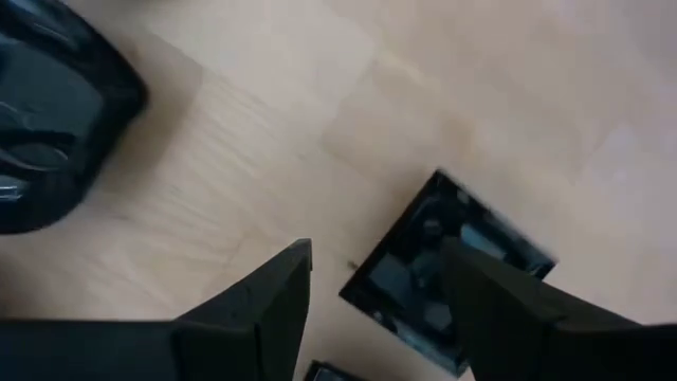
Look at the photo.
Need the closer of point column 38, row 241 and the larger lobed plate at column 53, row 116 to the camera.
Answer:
The larger lobed plate at column 53, row 116.
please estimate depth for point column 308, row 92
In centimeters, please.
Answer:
13.8 centimeters.
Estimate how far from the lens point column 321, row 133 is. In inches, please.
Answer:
5.5 inches.
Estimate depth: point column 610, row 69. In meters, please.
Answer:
0.140 meters.
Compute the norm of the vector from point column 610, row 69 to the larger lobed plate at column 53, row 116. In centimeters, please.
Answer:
20.7 centimeters.
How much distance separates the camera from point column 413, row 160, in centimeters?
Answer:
14.3 centimeters.
